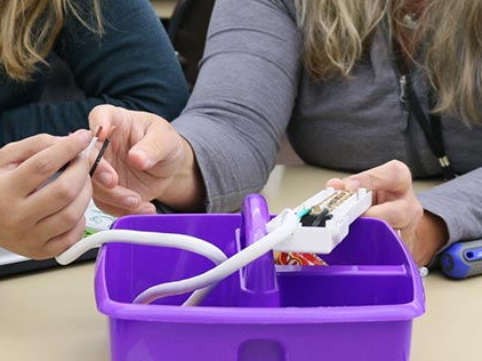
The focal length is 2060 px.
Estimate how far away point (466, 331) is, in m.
1.675
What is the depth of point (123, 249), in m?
1.629
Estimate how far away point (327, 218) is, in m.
1.622
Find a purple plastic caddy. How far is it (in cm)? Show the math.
Location: (260, 327)
Opposite edges: (110, 325), (410, 331)
Apparent span = √((410 - 110)² + (331 - 325)²) = 300 px
Actual span ≈ 21.9 cm
Depth = focal length × actual span / apparent span = 2060 × 21.9 / 300 = 150.4 cm
